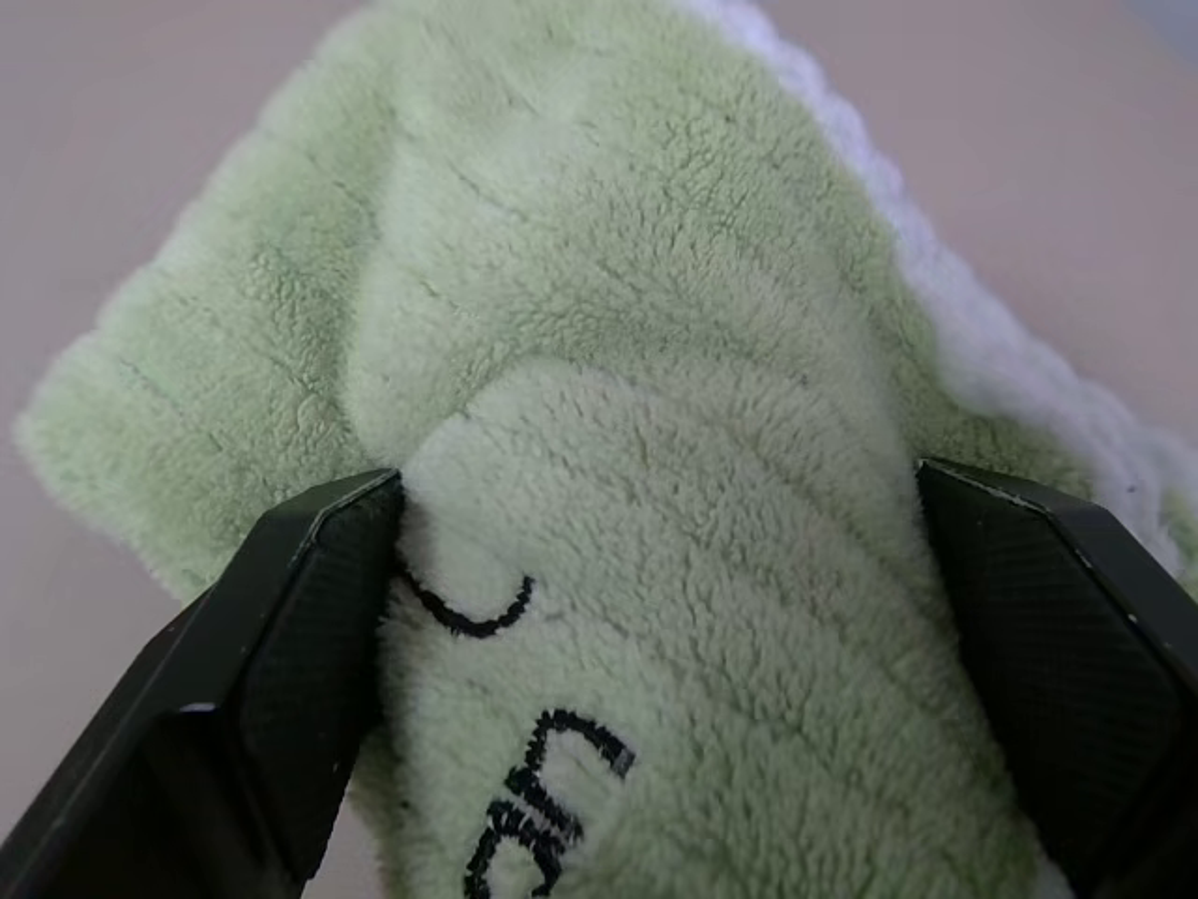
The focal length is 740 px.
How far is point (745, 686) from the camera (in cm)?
6.9
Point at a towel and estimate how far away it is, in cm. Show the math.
Location: (618, 281)
Endpoints: (354, 801), (933, 233)
Apparent span = √((933 − 354)² + (801 − 233)²) = 811 px
Real span ≈ 10.2 cm
Depth = focal length × real span ÷ apparent span = 740 × 10.2 ÷ 811 = 9.3 cm
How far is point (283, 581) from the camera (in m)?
0.065
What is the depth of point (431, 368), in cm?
9.2
